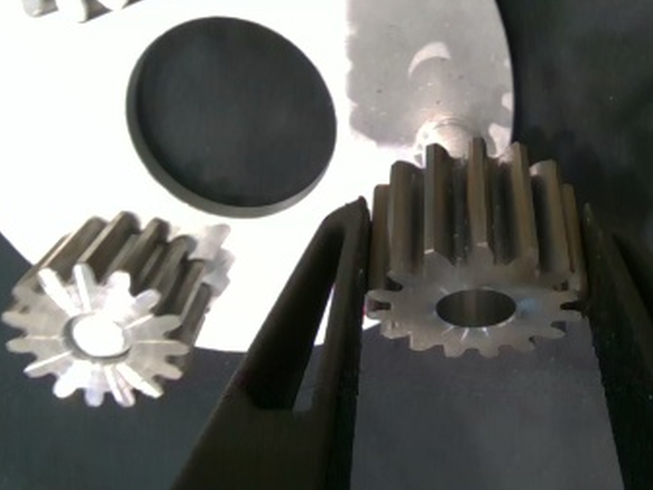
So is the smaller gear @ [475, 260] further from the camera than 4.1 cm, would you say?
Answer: Yep.
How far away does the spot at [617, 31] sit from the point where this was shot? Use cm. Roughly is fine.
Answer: Seen from the camera, the spot at [617, 31] lies at a depth of 15 cm.
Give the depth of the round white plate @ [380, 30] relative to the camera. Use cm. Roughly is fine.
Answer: The round white plate @ [380, 30] sits 15 cm from the camera.
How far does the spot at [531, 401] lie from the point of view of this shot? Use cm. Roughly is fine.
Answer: The depth of the spot at [531, 401] is 21 cm.
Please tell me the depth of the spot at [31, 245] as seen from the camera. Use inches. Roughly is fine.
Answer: Measured from the camera, the spot at [31, 245] is 7 in away.
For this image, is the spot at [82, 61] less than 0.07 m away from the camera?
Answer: Nope.
